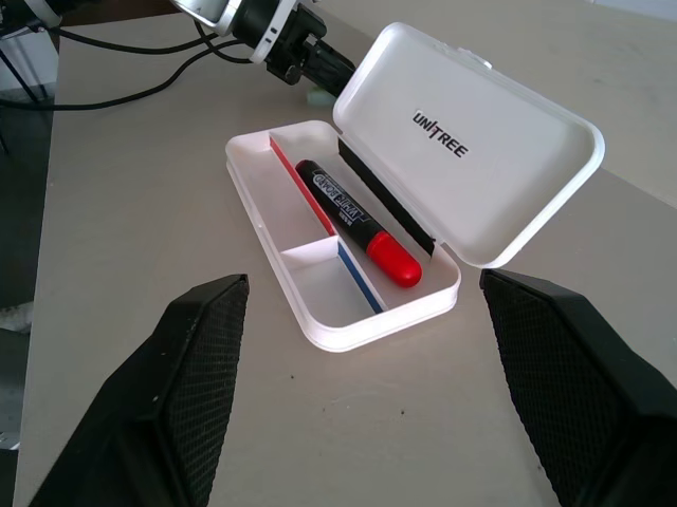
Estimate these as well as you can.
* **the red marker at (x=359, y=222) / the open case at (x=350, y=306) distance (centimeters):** 5.2
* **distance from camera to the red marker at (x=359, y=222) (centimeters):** 24.7
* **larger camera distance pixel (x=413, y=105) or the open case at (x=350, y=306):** pixel (x=413, y=105)
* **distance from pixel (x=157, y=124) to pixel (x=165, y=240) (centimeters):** 15.9
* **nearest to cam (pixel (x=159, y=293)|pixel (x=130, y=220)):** pixel (x=159, y=293)
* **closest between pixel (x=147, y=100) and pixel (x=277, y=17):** pixel (x=277, y=17)
